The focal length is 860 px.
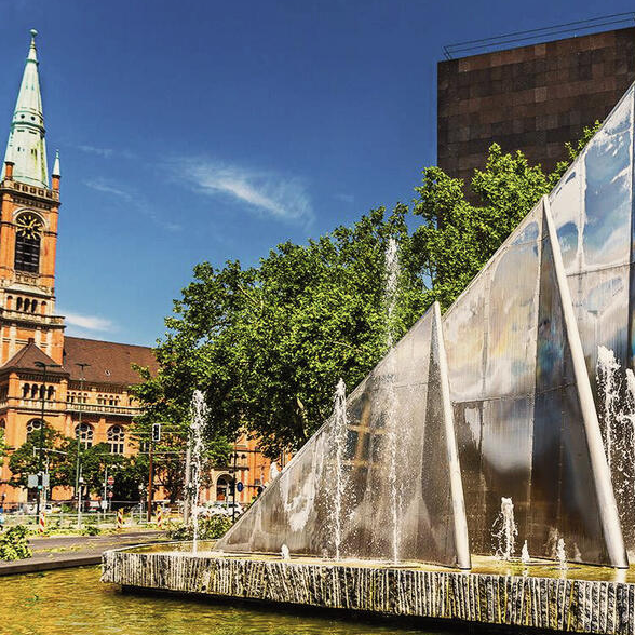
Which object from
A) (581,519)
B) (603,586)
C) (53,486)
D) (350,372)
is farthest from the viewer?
(53,486)

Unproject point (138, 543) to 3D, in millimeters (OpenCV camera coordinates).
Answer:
(-5121, 6487, 25094)

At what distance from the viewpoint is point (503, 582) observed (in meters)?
9.97

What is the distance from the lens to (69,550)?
74.5 feet

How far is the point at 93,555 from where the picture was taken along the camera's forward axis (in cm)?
2016

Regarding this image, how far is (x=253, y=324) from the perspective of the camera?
32.1 m

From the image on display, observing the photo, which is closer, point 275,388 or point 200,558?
point 200,558

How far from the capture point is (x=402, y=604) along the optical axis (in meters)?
10.8

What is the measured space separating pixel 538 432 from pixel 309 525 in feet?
12.6

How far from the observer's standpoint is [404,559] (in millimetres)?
12308

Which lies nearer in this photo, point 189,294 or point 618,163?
point 618,163

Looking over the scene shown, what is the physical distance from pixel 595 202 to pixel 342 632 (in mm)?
8471

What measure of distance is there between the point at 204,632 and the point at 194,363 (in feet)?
78.3

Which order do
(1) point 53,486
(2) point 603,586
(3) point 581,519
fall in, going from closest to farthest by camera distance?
(2) point 603,586 < (3) point 581,519 < (1) point 53,486

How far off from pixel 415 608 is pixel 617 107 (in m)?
9.74

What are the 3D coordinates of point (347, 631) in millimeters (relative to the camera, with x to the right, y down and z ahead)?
(372, 3897, 10814)

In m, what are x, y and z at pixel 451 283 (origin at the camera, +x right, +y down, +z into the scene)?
(4.57, -1.16, 29.16)

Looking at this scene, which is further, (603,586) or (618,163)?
(618,163)

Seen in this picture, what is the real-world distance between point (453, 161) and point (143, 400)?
761 inches

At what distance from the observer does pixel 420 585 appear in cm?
1066

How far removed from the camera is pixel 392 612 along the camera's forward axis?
1097cm

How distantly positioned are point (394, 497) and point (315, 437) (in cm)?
169

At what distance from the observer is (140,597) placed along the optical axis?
14.0 metres
